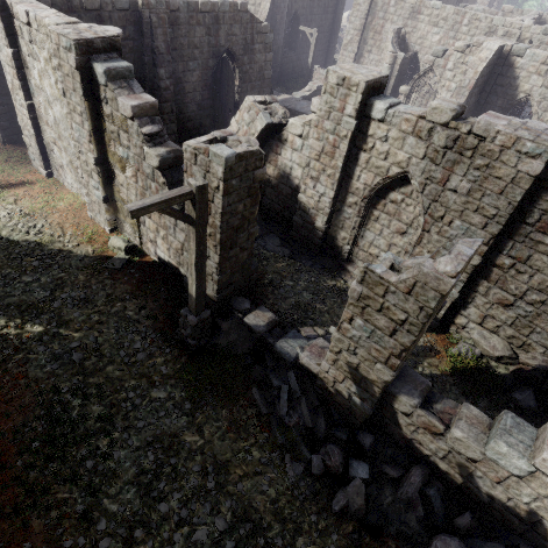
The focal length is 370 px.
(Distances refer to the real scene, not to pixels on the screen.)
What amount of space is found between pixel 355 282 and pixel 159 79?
1411 cm

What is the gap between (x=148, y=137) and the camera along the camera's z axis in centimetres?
941

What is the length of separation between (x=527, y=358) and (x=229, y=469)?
859cm

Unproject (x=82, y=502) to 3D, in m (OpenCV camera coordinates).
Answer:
(-3.51, 4.16, 6.87)

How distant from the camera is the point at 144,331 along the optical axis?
993 cm

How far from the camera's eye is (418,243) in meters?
11.2

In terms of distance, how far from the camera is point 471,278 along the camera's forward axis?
418 inches

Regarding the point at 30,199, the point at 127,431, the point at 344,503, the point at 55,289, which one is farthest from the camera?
the point at 30,199

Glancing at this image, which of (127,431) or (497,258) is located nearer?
(127,431)

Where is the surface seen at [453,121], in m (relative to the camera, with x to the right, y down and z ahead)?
(4.40, -3.76, 9.11)

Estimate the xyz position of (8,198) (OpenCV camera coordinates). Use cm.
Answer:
(-971, -278, 1341)

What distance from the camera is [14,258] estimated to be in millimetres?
11152

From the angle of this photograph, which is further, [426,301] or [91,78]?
[91,78]

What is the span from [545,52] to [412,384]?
19717mm

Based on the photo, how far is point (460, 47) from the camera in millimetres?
19986

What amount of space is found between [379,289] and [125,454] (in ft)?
19.8

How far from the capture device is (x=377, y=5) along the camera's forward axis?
2495cm

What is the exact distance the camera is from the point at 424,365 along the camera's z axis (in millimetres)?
10638

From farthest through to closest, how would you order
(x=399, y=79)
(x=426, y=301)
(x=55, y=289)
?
(x=399, y=79) → (x=55, y=289) → (x=426, y=301)

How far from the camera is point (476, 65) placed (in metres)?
18.1

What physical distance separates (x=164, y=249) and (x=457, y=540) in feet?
32.1

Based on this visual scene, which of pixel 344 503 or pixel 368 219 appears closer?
pixel 344 503

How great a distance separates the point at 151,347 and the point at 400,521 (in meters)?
6.70
